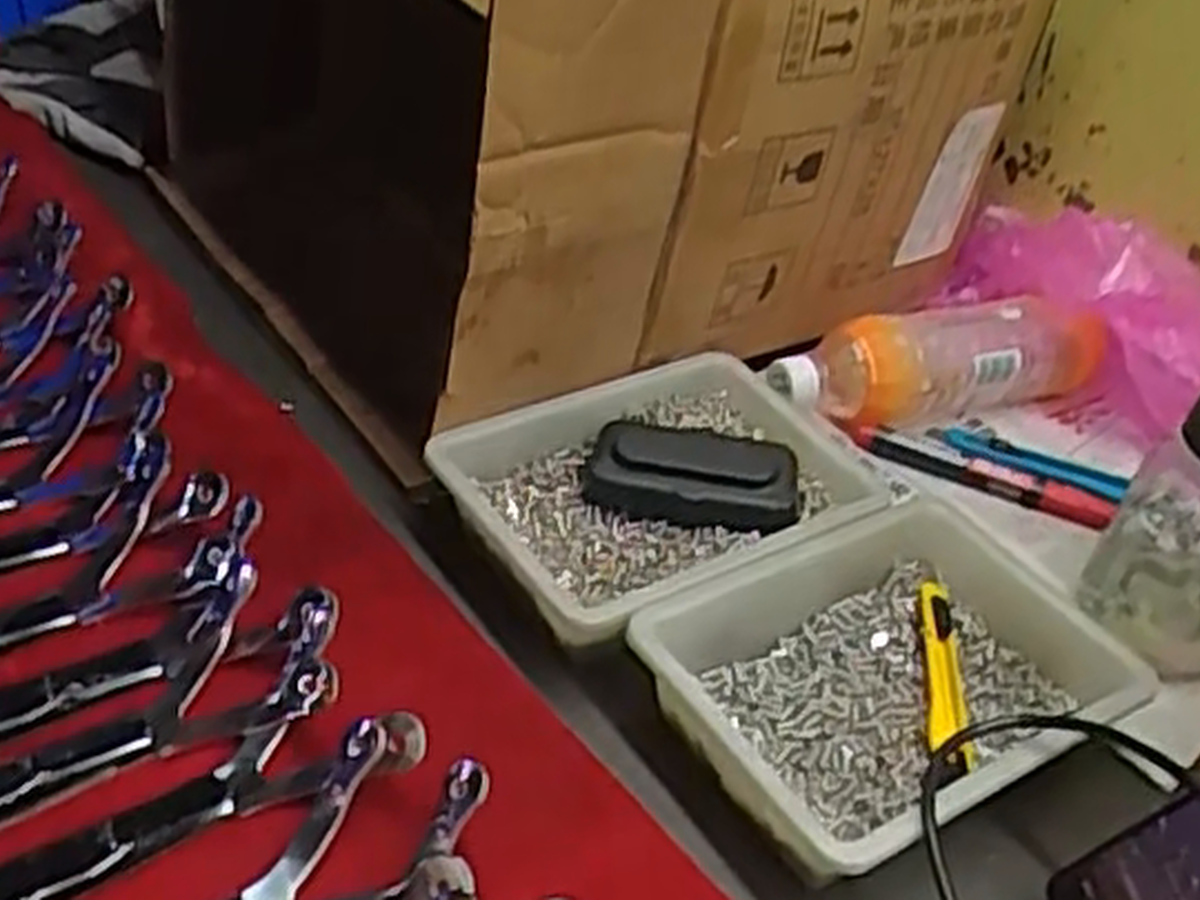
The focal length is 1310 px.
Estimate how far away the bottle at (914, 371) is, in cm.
79.0
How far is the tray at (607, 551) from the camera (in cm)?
68.0
